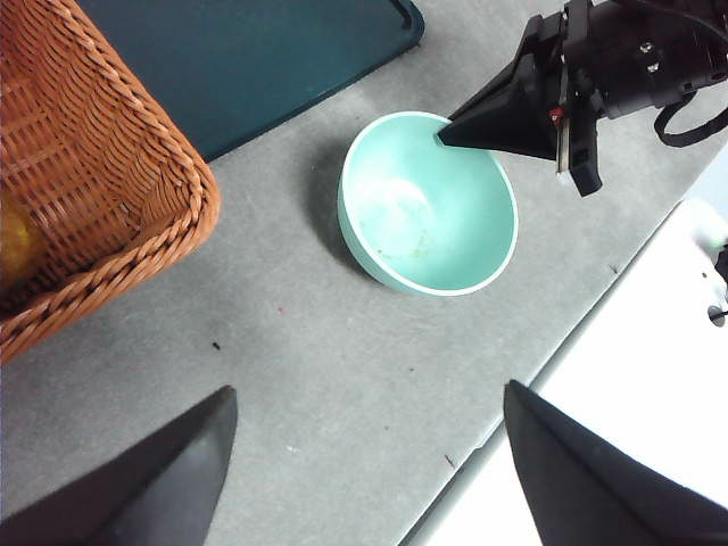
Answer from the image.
- How far from the camera would you say the wicker basket near (79, 193) is? Roughly is fine. Answer in a sentence.
- The camera sees the wicker basket near (79, 193) at a depth of 29 centimeters.
- I want to know how far the wicker basket near (79, 193) is from the surface at (19, 513). Roughly is fine. Answer in a sentence.
- As the crow flies, the wicker basket near (79, 193) to the surface at (19, 513) is 25 centimeters.
- What's the distance from my viewpoint to the surface at (19, 513)? Roughly is fine. Answer in a sentence.
- By my estimate, the surface at (19, 513) is 7 centimeters from the camera.
- Is the surface at (540, 122) nearer to the camera than the surface at (190, 435), or the other way round? Answer in a sentence.
- Weighing the surface at (190, 435) against the surface at (540, 122) for camera distance, the nearer is the surface at (190, 435).
- I want to know how far the surface at (117, 328) is from the camera. Roughly is fine. Answer in a sentence.
- The photo places the surface at (117, 328) at a depth of 28 centimeters.
